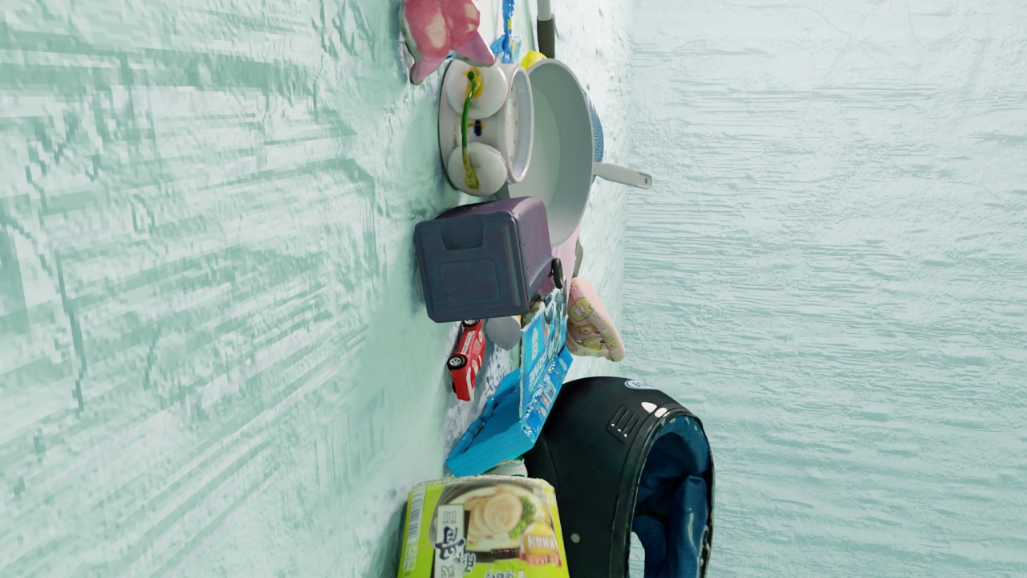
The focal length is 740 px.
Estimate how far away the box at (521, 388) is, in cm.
77.0
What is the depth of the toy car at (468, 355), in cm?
69.9
